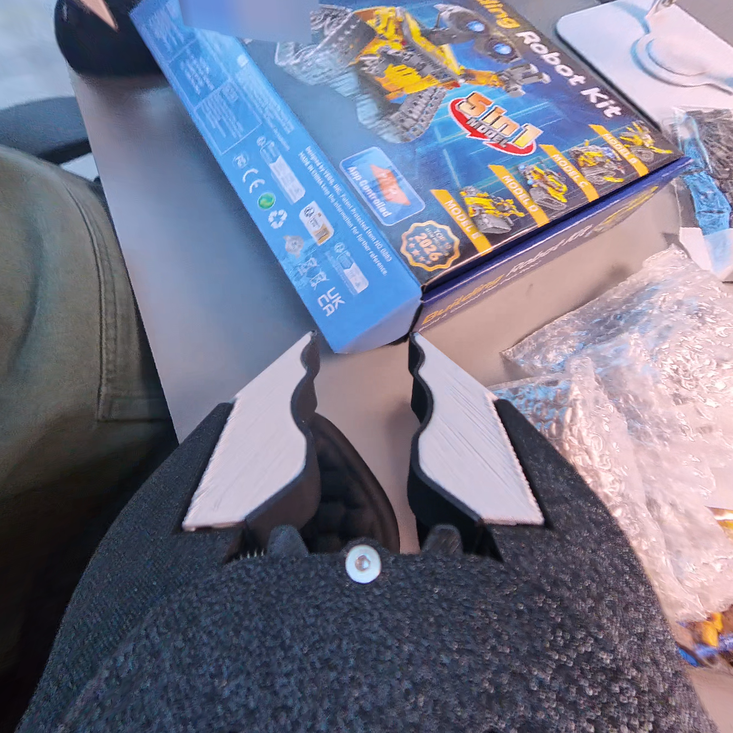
Would you say point column 409, row 68 is behind point column 550, row 5, depth-wise, from the camera's view? Return a boolean.

False

What's the distance to point column 227, row 370 from the camera position? Measure in centimeters.

Approx. 20.5 cm

Which is at less depth: point column 557, row 187 or point column 606, row 488?

Point column 606, row 488

What's the camera's distance to point column 517, row 532? Measure in centimeters.

Approx. 6.0 cm

